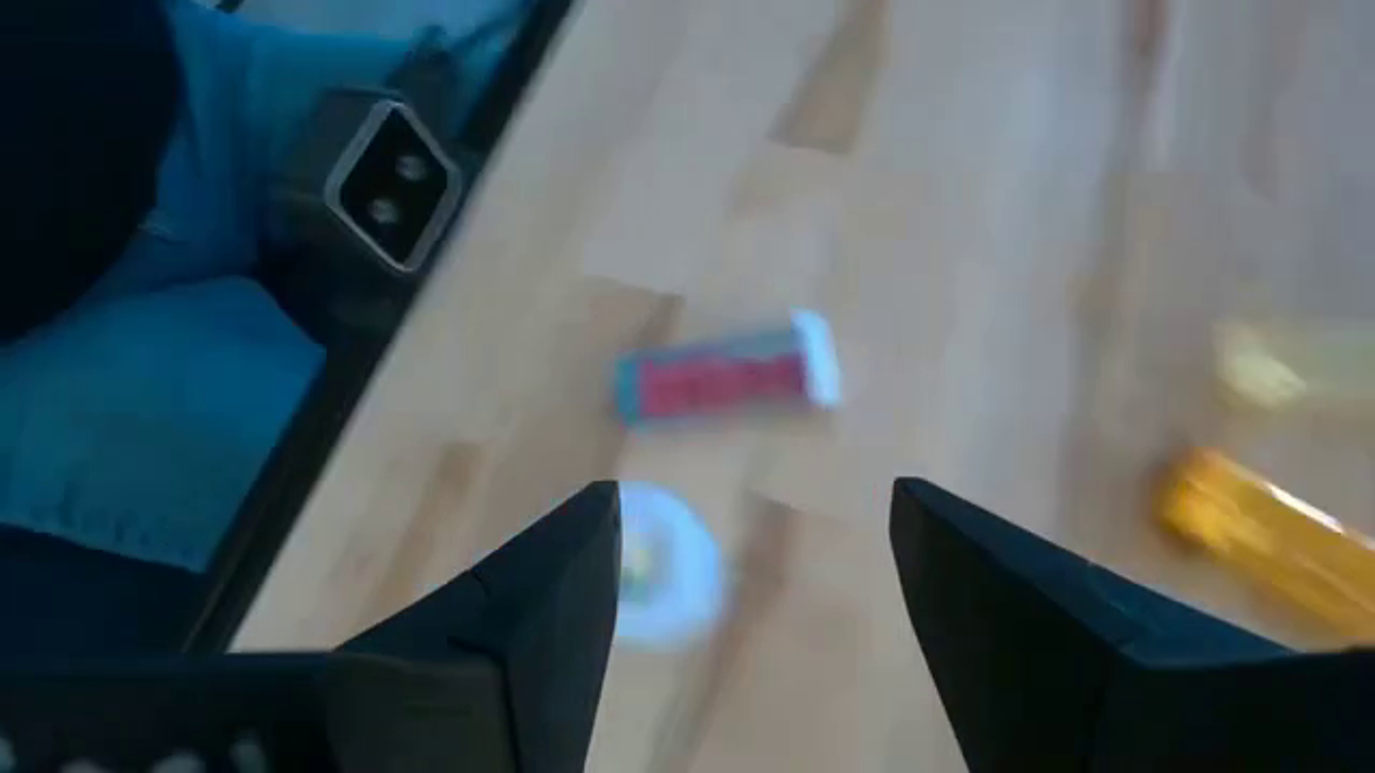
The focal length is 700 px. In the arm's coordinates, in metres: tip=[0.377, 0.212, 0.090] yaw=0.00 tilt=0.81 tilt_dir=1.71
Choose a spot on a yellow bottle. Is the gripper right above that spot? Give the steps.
Yellow bottle: pixel (1234, 514)
Going straight down, the gripper lands at: (790, 596)
Error right in the picture ≈ 0.115 m
Error up in the picture ≈ 0.016 m
Picture right, in the arm's axes = (cos(yaw), sin(yaw)) = (cos(0.00), sin(0.00)) = (1.000, 0.000)
Picture up, in the arm's axes = (-sin(yaw), cos(yaw)) = (0.000, 1.000)
Move = error right × picture right + error up × picture up = 0.115 × (1.000, 0.000) + 0.016 × (0.000, 1.000) = (0.115, 0.016) m
New position = tip + move = (0.377, 0.212) + (0.115, 0.016) = (0.492, 0.228) m
Length of the move = √(0.115² + 0.016²) = 0.116 m
Lined up (within 0.02 m)? 0.116 ≥ 0.02, so no
